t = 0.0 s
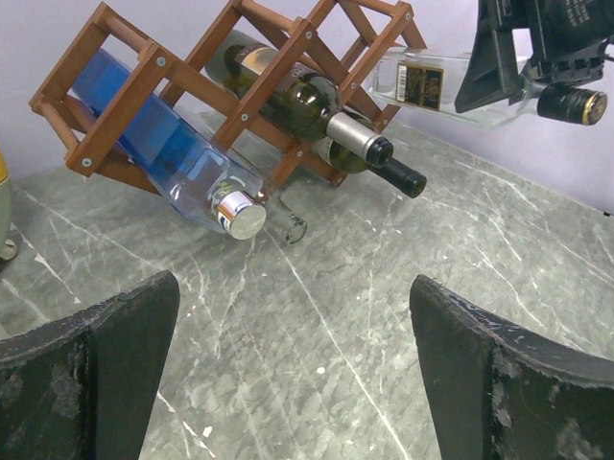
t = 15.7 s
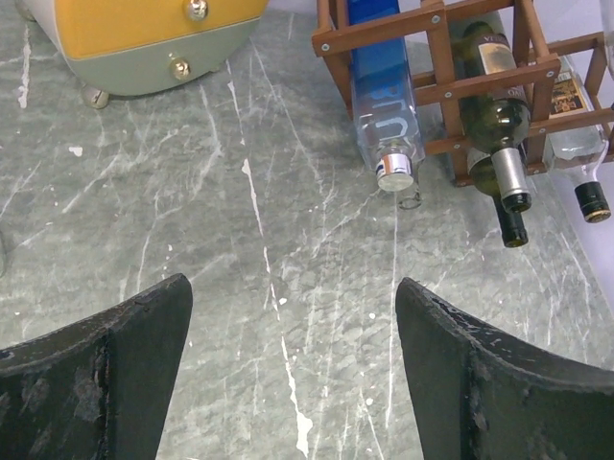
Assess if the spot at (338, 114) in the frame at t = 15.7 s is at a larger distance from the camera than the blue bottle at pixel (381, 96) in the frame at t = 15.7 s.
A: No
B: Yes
B
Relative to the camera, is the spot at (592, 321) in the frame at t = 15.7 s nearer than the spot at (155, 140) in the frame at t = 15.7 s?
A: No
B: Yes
A
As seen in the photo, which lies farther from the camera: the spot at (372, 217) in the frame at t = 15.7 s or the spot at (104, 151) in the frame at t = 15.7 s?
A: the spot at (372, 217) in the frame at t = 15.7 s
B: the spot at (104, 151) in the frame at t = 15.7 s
A
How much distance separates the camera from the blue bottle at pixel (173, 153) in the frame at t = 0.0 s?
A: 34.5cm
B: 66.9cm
A
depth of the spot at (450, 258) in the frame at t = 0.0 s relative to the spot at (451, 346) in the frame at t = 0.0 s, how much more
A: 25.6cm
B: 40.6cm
B
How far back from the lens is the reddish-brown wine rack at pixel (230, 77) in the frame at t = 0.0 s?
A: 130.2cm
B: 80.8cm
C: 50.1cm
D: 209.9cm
C
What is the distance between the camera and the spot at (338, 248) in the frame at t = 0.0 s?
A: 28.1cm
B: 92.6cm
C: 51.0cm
C
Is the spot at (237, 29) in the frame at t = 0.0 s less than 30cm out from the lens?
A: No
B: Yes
A
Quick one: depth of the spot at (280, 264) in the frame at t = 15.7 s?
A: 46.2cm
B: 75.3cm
A
